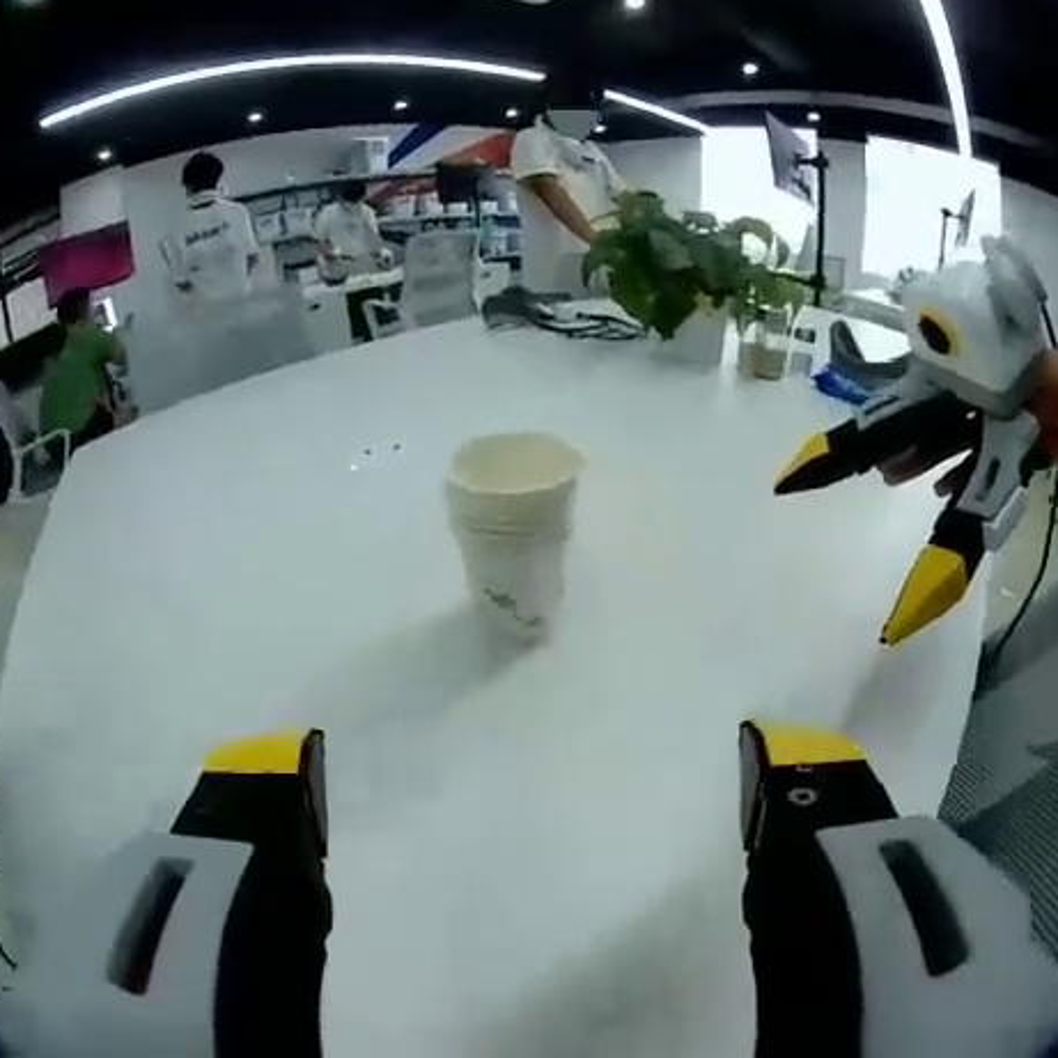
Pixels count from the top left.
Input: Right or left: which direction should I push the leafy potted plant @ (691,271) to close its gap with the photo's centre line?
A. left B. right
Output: A. left
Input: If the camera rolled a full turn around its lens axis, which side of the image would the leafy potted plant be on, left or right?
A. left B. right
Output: B. right
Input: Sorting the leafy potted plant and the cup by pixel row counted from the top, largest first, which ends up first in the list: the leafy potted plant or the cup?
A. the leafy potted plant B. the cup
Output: B. the cup
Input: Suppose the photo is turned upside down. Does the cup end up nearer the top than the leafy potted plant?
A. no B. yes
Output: B. yes
